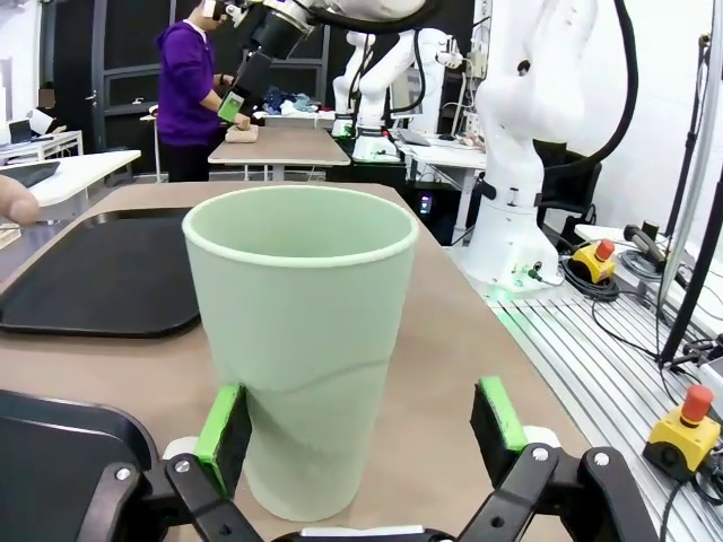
Camera distance of the point at (635, 167)?
A: 2454 mm
B: 4649 mm
=> A: 2454 mm
Camera distance of the point at (299, 37)?
A: 290 mm
B: 165 mm
C: 508 mm
=> C: 508 mm
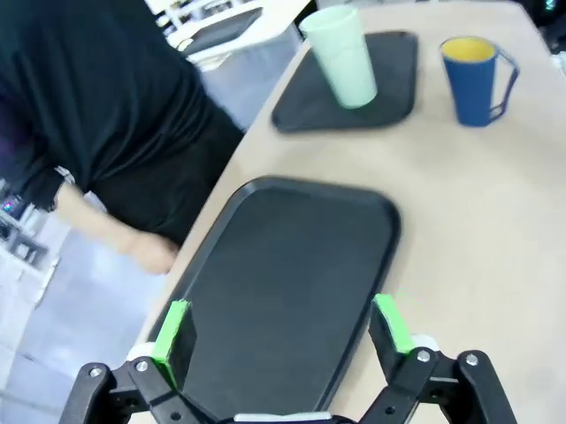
Camera distance of the point at (396, 202)?
A: 223 mm
B: 379 mm
=> B: 379 mm
Camera distance of the point at (416, 134)?
A: 247 mm
B: 428 mm
=> B: 428 mm
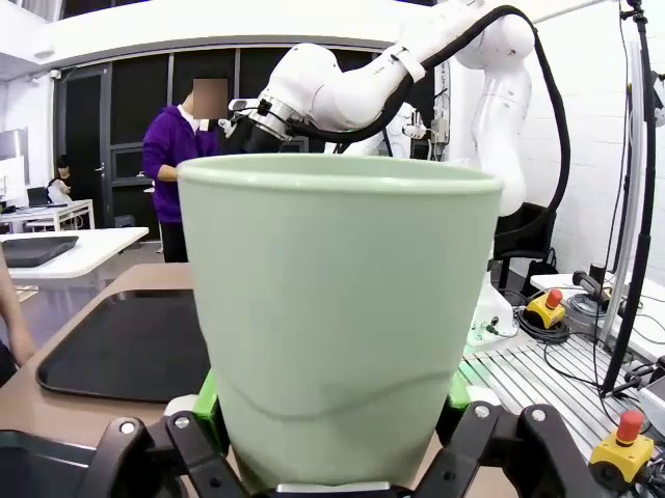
Camera distance of the point at (79, 223)?
A: 2491 mm
B: 1702 mm
C: 1162 mm
D: 3648 mm
=> D: 3648 mm
Camera distance of the point at (111, 121)?
A: 22910 mm
B: 12991 mm
C: 4177 mm
D: 7366 mm
=> C: 4177 mm
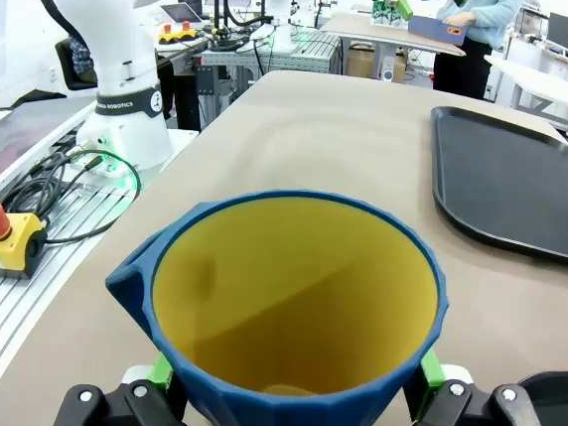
Camera distance of the point at (418, 78)?
A: 1177 mm
B: 4028 mm
C: 636 mm
D: 2178 mm
=> B: 4028 mm
Camera distance of the point at (391, 263)?
A: 111 mm
B: 269 mm
C: 173 mm
D: 418 mm
=> A: 111 mm
